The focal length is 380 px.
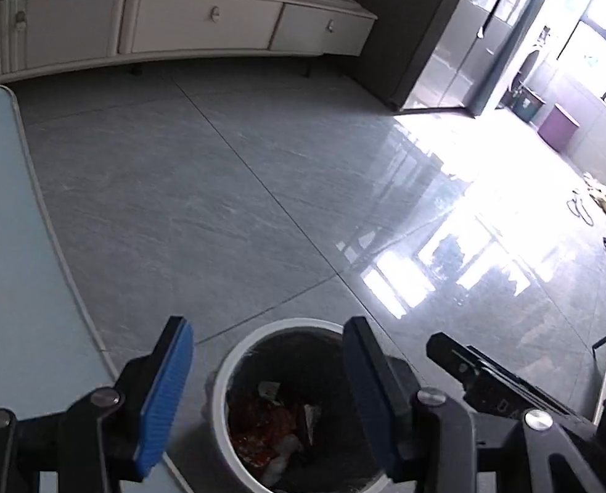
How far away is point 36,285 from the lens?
0.182 m

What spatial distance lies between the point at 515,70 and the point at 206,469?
287.4cm

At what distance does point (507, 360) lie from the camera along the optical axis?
0.975 m

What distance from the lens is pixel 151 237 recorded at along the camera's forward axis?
785mm

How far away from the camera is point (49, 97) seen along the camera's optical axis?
926 millimetres

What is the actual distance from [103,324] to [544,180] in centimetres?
256.6

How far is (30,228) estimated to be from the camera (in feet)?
0.656

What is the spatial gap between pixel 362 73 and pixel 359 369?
1.902 m

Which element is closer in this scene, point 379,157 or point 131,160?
point 131,160

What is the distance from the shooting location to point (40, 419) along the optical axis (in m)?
0.067

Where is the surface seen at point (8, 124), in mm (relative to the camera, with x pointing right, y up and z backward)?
(-251, 102, -240)

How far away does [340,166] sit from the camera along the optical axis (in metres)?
1.241

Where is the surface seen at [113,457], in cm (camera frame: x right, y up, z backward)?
(-3.8, -4.5, -6.3)

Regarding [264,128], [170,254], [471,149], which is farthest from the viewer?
[471,149]

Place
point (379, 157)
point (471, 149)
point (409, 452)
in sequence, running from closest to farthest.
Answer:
point (409, 452) → point (379, 157) → point (471, 149)

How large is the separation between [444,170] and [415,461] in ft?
5.386

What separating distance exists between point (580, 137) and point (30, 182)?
4031 millimetres

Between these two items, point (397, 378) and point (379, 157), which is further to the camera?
point (379, 157)

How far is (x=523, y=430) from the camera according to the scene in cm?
6.8

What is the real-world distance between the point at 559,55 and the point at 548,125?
745mm

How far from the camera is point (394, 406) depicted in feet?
0.261

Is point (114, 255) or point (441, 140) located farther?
point (441, 140)

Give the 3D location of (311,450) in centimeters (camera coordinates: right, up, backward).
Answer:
(1.8, -31.5, -52.6)
